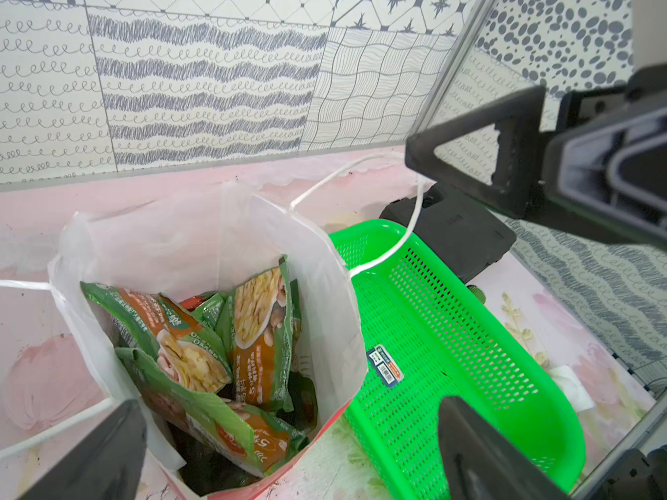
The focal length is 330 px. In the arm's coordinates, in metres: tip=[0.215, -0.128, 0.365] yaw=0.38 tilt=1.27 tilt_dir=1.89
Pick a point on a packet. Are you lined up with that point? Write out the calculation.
Packet: at (247, 434)
Where the gripper would land if lowered straight down: (256, 486)
Offset right in the picture ≈ -0.008 m
Offset up in the picture ≈ 0.018 m
Picture right, in the arm's axes = (cos(yaw), sin(yaw)) = (cos(0.38), sin(0.38)) = (0.929, 0.371)
Picture up, in the arm's axes = (-sin(yaw), cos(yaw)) = (-0.371, 0.929)
Move = offset right × picture right + offset up × picture up = -0.008 × (0.929, 0.371) + 0.018 × (-0.371, 0.929) = (-0.014, 0.014) m
New position = tip + move = (0.215, -0.128) + (-0.014, 0.014) = (0.201, -0.114) m
Distance to move = √((-0.014)² + 0.014²) = 0.01980 m
Lined up (within 0.02 m)? 0.01980 < 0.02, so yes
